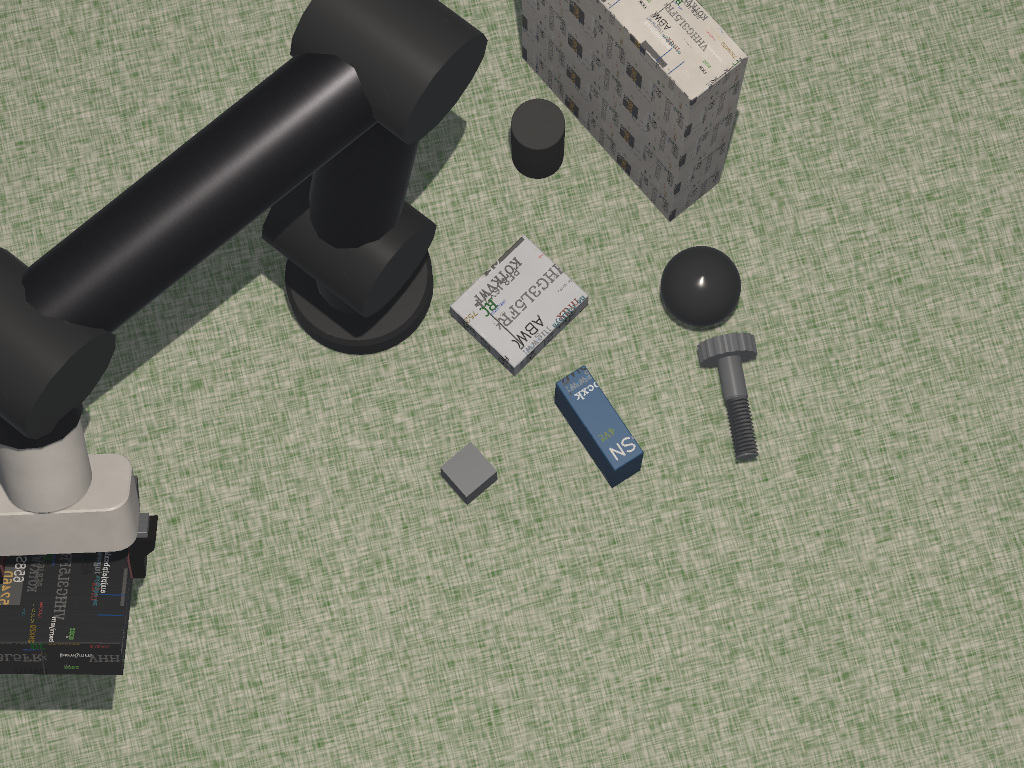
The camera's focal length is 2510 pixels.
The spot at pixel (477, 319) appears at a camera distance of 207 centimetres.
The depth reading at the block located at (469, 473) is 203 centimetres.
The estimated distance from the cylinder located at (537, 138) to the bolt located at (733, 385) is 26 centimetres.
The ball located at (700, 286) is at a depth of 204 centimetres.
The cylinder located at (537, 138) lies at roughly 206 centimetres from the camera.
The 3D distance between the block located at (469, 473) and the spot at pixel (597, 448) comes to 11 centimetres.
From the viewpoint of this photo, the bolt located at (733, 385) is 205 centimetres away.
